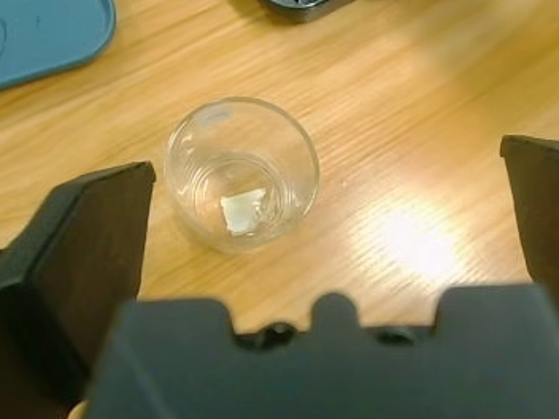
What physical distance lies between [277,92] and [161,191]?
10.1 centimetres

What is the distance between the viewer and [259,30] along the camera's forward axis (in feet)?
1.069

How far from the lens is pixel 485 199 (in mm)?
326

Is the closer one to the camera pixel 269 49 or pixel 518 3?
pixel 269 49

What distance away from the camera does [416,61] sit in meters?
0.339

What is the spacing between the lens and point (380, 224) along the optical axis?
313 mm

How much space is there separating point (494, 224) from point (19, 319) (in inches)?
12.34

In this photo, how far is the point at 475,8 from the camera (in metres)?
0.355

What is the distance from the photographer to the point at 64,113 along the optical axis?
0.298m

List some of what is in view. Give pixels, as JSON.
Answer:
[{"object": "glass", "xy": [242, 173]}]

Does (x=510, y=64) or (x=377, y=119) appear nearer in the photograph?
(x=377, y=119)

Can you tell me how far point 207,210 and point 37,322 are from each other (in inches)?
8.74

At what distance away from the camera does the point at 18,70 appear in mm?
296

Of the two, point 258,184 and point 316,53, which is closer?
point 258,184

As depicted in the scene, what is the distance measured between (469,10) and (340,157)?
16.5 cm

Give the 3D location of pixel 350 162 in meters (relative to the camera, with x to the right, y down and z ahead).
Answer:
(0.048, -0.032, 0.318)

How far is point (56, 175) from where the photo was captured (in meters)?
0.291

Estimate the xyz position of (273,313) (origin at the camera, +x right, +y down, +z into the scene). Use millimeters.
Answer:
(-3, 64, 294)
